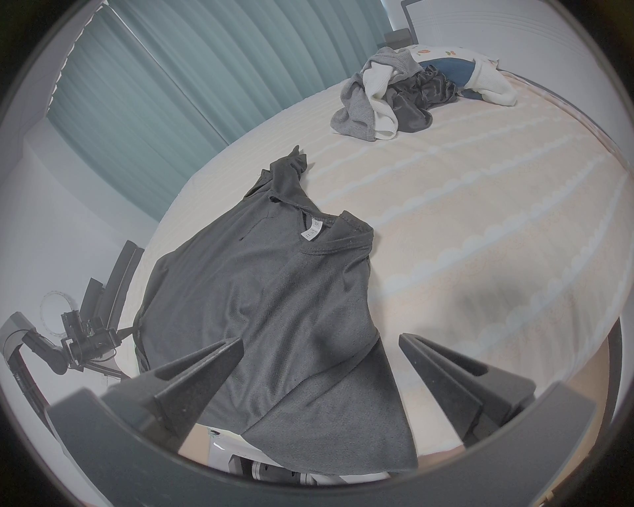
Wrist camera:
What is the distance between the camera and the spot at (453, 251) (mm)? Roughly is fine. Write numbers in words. one hundred thirty-three millimetres
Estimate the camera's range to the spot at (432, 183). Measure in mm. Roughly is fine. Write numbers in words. one hundred seventy-six millimetres
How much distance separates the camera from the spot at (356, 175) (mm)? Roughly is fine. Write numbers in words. two hundred forty millimetres
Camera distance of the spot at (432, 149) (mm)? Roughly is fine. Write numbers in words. two hundred three millimetres
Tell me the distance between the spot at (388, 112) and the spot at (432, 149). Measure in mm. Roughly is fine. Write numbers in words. one hundred seven millimetres
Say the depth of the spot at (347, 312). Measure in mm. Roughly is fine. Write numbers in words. one hundred forty-six millimetres
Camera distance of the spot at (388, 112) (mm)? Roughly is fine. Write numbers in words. two hundred thirty-five millimetres
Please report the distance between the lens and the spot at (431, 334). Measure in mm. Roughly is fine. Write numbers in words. one hundred twelve millimetres
